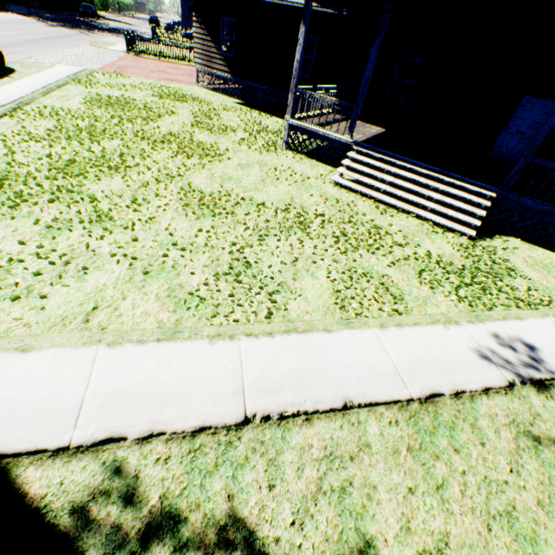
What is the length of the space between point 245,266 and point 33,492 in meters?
3.88

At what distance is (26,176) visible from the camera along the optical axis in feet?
21.1

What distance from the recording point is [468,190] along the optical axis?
855 cm

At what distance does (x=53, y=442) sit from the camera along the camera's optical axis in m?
2.74

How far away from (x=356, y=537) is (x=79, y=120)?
13196mm

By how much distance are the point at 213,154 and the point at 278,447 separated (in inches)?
357

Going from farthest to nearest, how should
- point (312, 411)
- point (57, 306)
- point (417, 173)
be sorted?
point (417, 173), point (57, 306), point (312, 411)

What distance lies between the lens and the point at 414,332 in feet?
15.3

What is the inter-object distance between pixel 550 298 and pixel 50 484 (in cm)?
910

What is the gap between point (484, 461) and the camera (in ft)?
10.7

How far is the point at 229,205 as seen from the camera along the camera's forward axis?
7.02 meters

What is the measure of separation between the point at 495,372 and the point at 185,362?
15.2 feet

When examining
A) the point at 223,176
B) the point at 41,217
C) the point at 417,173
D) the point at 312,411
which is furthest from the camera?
the point at 417,173

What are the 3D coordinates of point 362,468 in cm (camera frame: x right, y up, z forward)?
(93, -207, 301)

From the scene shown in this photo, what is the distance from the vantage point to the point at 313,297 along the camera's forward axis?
5.04 m

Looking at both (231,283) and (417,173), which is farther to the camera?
(417,173)

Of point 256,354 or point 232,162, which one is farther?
point 232,162

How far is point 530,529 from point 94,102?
55.1 feet

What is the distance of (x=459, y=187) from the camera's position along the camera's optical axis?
8.66m

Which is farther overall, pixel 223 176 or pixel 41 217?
pixel 223 176

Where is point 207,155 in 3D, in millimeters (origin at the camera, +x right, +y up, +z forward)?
(-2327, 4061, 9250)

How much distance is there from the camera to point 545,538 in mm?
2811

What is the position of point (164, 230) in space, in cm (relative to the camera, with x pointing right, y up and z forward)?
(-237, 99, 581)
